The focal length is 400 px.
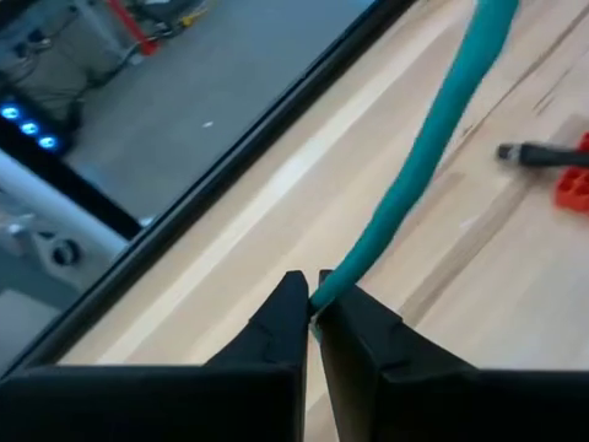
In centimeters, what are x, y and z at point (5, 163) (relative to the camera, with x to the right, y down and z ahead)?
(-82.3, -16.3, 107.3)

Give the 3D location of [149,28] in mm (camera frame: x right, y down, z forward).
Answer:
(-1051, -1385, 2799)

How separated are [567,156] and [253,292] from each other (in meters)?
0.206

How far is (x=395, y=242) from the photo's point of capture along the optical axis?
25.8cm

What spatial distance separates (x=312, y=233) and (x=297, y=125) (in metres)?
0.119

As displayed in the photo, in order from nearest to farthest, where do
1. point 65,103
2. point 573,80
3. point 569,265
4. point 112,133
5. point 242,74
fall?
point 569,265, point 573,80, point 242,74, point 112,133, point 65,103

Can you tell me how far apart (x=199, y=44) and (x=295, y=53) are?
82.5 centimetres

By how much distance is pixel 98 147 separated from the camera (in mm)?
2259

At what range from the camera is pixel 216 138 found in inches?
71.52

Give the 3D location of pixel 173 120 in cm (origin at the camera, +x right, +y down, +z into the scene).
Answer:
(-64.3, -53.0, 207.0)

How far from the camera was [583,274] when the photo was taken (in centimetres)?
20.8

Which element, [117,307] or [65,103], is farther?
[65,103]

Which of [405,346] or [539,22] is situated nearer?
[405,346]

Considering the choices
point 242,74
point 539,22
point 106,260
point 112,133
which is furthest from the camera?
point 112,133

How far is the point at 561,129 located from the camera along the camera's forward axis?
25.7 centimetres

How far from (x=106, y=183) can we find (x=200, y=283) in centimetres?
194.2

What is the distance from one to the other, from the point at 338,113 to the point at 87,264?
163.9 cm

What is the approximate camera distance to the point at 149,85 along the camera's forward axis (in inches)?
96.10

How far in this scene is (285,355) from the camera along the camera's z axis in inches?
2.41

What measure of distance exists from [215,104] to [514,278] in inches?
76.39

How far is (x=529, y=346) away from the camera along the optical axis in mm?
199

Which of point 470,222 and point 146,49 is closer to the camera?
point 470,222

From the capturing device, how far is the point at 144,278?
1.088 ft
